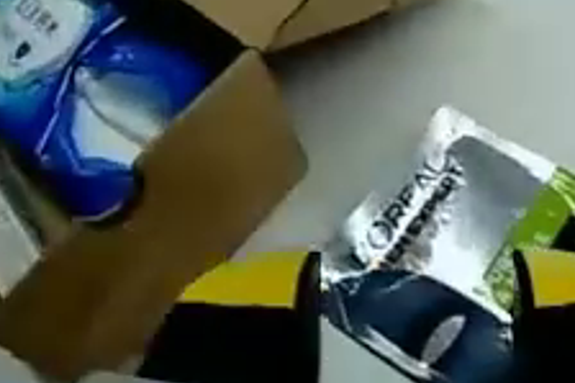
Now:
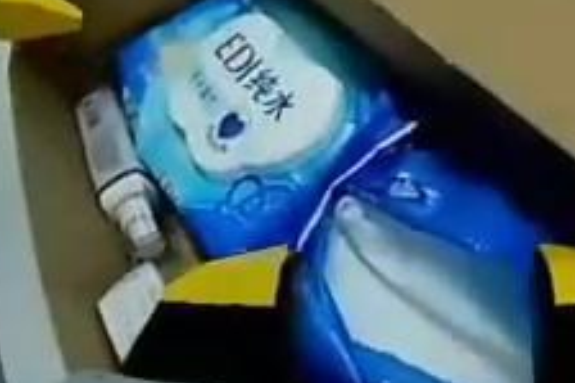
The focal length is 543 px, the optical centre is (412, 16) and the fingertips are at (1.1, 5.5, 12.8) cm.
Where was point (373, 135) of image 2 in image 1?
[99, 29]
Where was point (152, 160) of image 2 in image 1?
out of view
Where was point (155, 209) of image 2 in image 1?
out of view
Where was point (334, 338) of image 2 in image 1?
[71, 156]
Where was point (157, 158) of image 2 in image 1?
out of view
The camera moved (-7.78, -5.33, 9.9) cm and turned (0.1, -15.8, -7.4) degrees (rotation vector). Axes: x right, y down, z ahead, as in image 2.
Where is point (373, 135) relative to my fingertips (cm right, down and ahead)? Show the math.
Match in image 1: (99, 29)
Lens distortion: noticeable, but triangulation still works here
With the camera's turn undone = (99, 29) rotated by (-0.1, 15.8, 7.4) degrees = (275, 1)
Disparity in y = 1 − 135 = -134 px
Pixels from centre = 1 − 16 = -15 px
Depth = (focal length × move down − pixels from centre × move ahead) / disparity = (543 × (-5.33) − (-15) × 9.9) / (-134) = (-2894.19 − (-148.5)) / (-134) = -2745.69 / (-134) = 20.5 cm
Right of the camera = (x − centre x) × depth / focal length = (373 − 412) × 20.5 / 543 = -1.5 cm
Down from the camera = (y − centre y) × depth / focal length = (135 − 16) × 20.5 / 543 = 4.5 cm
From the fingertips = (right, down, depth) − fingertips = (-1.5, 4.5, 20.5) − (1.1, 5.5, 12.8) = (-2.6, -1.0, 7.7) cm
If I closed now, would that point be between the fingertips? no
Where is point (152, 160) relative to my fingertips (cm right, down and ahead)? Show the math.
Match in image 1: out of view, so can't triangulate
Estimated depth ≈ 23.3 cm
Right of the camera ≈ -12.5 cm
Down from the camera ≈ 6.9 cm
From the fingertips = (right, down, depth) − fingertips = (-12.5, 6.9, 23.3) − (1.1, 5.5, 12.8) = (-13.6, 1.4, 10.5) cm
If I closed now, would that point be between the fingertips? no
